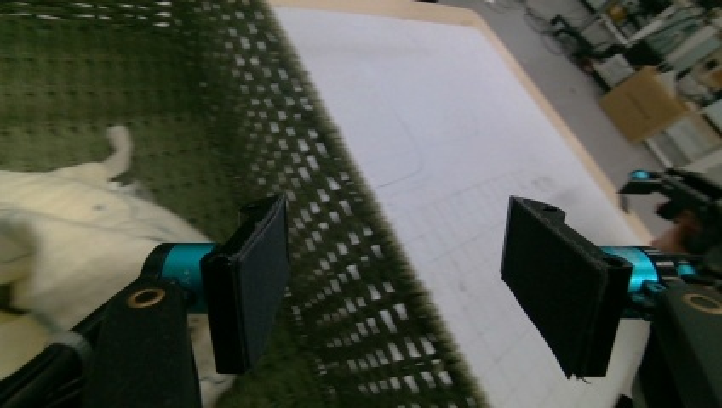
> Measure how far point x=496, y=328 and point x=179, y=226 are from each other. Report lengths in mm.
Around 264 mm.
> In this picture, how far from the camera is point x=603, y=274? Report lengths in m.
Around 0.065 m.
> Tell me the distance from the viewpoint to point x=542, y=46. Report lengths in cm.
Around 285.4 cm.
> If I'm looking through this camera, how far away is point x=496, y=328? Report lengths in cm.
Around 31.8 cm.
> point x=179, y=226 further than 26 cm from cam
No.
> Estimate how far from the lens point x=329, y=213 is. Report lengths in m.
Around 0.179 m.
